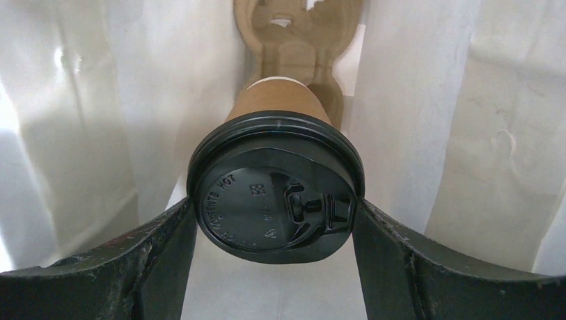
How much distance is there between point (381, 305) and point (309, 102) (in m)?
0.110

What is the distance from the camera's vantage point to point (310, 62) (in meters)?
0.240

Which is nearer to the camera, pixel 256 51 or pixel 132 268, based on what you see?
pixel 132 268

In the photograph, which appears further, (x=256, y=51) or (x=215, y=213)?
(x=256, y=51)

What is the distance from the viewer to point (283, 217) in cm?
14.1

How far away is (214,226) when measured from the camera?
0.471 feet

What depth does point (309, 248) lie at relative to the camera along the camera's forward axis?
150 mm

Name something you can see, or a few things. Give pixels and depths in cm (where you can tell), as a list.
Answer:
- pulp cup carrier (295, 34): 22.9 cm
- takeout coffee cup (278, 110)
- black lid (266, 200): 13.6 cm

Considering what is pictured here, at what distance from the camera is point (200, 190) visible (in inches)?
5.20

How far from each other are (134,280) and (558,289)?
3.43 inches

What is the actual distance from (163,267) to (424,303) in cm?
7.8

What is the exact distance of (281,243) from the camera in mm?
150

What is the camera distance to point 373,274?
0.366 ft

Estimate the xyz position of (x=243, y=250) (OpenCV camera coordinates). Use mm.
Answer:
(-20, 46, 153)

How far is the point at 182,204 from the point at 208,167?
0.74 inches

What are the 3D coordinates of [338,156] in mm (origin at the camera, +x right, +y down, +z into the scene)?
(24, -1, 130)

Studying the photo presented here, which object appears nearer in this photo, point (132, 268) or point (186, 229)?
point (132, 268)

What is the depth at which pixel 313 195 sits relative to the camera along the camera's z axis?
0.132 metres
